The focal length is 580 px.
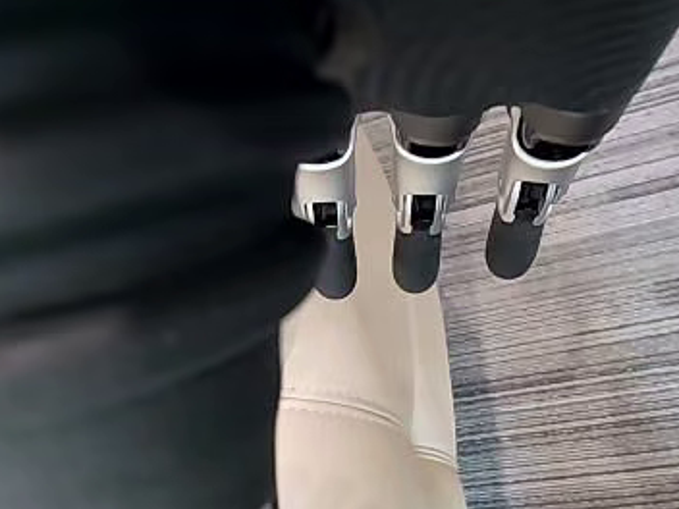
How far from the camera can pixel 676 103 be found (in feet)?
2.075

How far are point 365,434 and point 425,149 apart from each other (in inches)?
7.86

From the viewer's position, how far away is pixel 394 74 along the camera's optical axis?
8.3 centimetres

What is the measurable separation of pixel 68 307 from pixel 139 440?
1.6 cm

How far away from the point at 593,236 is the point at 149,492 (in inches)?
24.56

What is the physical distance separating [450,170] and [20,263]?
119mm

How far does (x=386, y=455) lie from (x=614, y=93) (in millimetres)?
269

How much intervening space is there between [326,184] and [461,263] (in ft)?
1.762

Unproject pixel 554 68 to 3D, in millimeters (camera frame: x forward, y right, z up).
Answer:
(88, 32, 27)

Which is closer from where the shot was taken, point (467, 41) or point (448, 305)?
point (467, 41)

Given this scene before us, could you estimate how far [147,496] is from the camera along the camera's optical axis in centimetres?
6.1

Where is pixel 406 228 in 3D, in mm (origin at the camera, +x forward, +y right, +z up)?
(174, 20, 7)

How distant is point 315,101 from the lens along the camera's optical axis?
0.210 ft

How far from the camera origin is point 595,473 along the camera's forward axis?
52.4 centimetres

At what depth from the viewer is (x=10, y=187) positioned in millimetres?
49

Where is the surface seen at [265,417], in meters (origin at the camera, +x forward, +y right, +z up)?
(0.070, -0.009, -0.020)

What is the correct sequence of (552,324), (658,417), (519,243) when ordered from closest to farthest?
(519,243) → (658,417) → (552,324)

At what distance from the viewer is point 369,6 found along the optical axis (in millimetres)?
66

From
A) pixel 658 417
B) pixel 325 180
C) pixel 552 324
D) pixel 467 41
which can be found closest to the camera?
pixel 467 41

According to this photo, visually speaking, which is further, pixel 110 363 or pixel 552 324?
pixel 552 324

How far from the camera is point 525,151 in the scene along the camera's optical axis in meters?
0.143

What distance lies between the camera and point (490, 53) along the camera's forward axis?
8.3 cm

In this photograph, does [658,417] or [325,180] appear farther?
[658,417]
